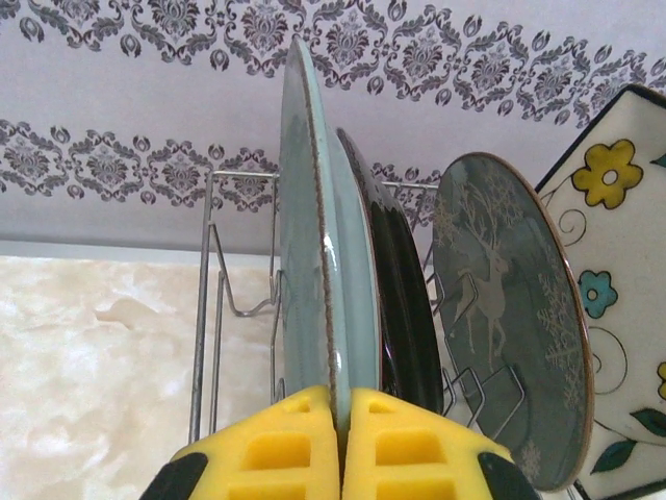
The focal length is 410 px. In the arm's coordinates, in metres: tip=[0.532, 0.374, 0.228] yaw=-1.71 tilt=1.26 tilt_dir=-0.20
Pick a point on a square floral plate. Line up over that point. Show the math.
Square floral plate: at (624, 260)
Spot straight below the gripper: (336, 409)
Gap right in the image: about 0.214 m
Gap up in the image: about 0.152 m
Image right, in the arm's axes = (cos(yaw), sin(yaw)) = (cos(-1.71), sin(-1.71)) = (-0.139, -0.990)
Image up, in the arm's axes = (-sin(yaw), cos(yaw)) = (0.990, -0.139)
Move = gap right * image right + gap up * image up = 0.214 * (-0.139, -0.990) + 0.152 * (0.990, -0.139) = (0.121, -0.233) m
New position = tip + move = (0.532, 0.374) + (0.121, -0.233) = (0.653, 0.141) m
Length of the move = sqrt(0.121^2 + (-0.233)^2) = 0.263 m
Lined up before moving (within 0.02 m)? 0.263 >= 0.02, so no
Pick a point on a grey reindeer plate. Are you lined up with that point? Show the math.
Grey reindeer plate: at (500, 302)
Spot straight below the gripper: (336, 409)
Gap right in the image: about 0.136 m
Gap up in the image: about 0.135 m
Image right, in the arm's axes = (cos(yaw), sin(yaw)) = (cos(-1.71), sin(-1.71)) = (-0.139, -0.990)
Image up, in the arm's axes = (-sin(yaw), cos(yaw)) = (0.990, -0.139)
Move = gap right * image right + gap up * image up = 0.136 * (-0.139, -0.990) + 0.135 * (0.990, -0.139) = (0.115, -0.153) m
New position = tip + move = (0.532, 0.374) + (0.115, -0.153) = (0.647, 0.221) m
Length of the move = sqrt(0.115^2 + (-0.153)^2) = 0.191 m
Lined up (within 0.02 m)? 0.191 >= 0.02, so no
